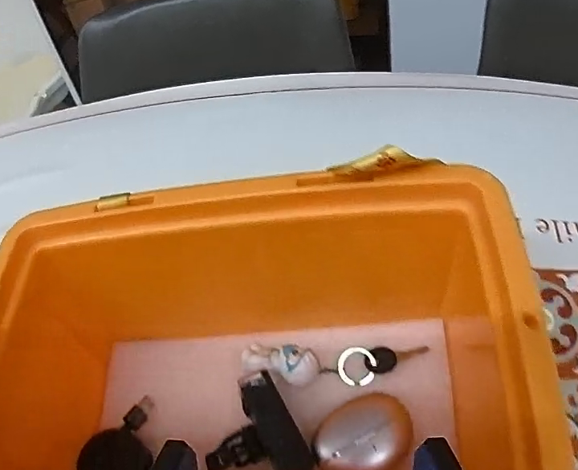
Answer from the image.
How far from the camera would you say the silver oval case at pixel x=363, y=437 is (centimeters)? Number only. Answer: 26.7
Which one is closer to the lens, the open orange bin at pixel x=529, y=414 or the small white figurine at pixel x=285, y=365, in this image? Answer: open orange bin
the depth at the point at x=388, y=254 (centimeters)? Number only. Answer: 28.4
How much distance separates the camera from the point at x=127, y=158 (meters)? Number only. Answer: 0.555
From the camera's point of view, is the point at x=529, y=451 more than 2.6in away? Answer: Yes
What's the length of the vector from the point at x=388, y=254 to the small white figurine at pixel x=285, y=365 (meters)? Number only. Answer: 0.096
